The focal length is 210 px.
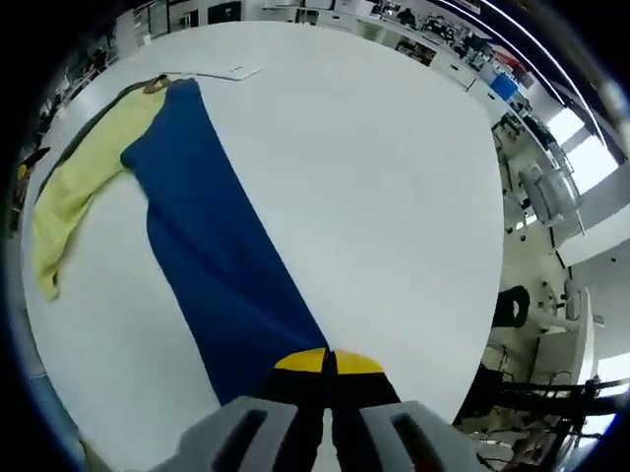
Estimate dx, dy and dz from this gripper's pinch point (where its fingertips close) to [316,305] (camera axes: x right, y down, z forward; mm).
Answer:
(-18, -18, 14)

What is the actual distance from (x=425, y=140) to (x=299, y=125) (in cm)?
16.9

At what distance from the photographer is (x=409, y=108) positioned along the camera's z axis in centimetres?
25.0

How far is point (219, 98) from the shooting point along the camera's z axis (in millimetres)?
185

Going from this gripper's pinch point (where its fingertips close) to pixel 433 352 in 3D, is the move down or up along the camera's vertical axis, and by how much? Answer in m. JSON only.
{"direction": "down", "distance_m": 0.033}

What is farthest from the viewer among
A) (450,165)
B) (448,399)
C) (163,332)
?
(450,165)

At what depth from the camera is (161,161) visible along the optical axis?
133mm

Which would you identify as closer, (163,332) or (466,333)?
(163,332)

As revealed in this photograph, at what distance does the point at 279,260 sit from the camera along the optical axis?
0.464 ft

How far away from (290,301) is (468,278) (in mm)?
176

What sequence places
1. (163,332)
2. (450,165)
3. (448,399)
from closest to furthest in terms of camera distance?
(163,332) < (448,399) < (450,165)

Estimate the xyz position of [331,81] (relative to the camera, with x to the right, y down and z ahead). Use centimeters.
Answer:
(0.8, -25.5, 23.3)

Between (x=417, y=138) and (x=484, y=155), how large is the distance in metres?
0.180

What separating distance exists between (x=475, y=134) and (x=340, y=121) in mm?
320

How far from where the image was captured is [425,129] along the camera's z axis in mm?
239

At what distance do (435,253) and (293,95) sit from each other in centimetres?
24.6

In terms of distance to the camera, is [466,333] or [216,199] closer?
[216,199]

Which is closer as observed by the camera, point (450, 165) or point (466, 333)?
point (466, 333)

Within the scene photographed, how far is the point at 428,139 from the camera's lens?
23.2 centimetres

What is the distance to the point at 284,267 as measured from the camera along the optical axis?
0.143m

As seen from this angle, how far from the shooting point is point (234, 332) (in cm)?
11.7

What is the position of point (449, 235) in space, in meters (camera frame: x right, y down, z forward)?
(0.127, -0.016, 0.186)

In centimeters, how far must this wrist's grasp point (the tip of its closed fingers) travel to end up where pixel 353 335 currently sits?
1.7

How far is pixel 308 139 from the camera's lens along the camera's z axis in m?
0.185

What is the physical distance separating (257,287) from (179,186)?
0.107 meters

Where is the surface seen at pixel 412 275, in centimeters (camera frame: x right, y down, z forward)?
(7.4, 2.1, 16.4)

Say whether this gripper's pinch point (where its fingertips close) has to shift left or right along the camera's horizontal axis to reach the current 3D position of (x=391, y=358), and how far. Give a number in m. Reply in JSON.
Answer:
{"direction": "right", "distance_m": 0.040}
